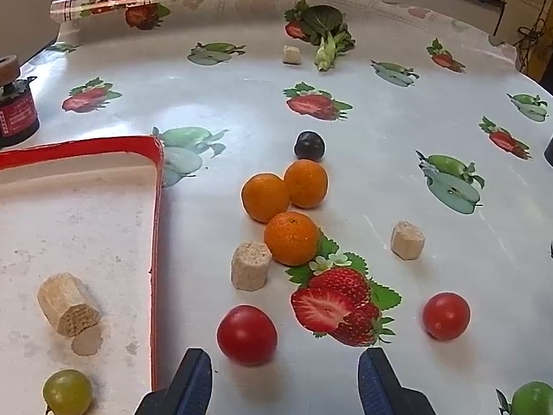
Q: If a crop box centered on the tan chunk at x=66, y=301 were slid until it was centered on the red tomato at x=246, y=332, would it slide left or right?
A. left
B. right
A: B
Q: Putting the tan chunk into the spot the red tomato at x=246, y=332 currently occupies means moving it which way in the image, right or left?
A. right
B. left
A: A
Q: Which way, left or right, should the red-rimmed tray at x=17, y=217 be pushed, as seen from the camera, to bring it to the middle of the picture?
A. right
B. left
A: A
